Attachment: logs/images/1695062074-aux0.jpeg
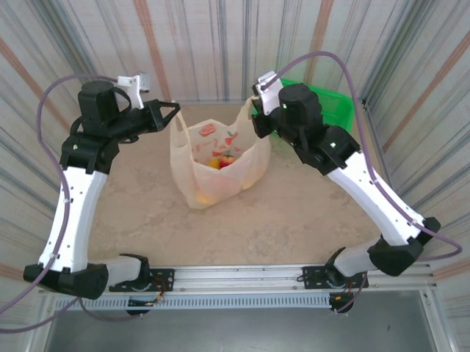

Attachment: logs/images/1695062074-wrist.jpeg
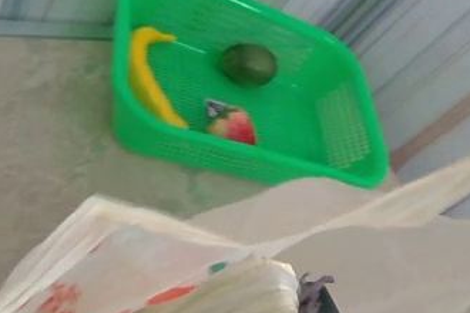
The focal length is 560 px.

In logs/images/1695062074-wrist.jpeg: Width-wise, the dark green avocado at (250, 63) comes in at 8cm.
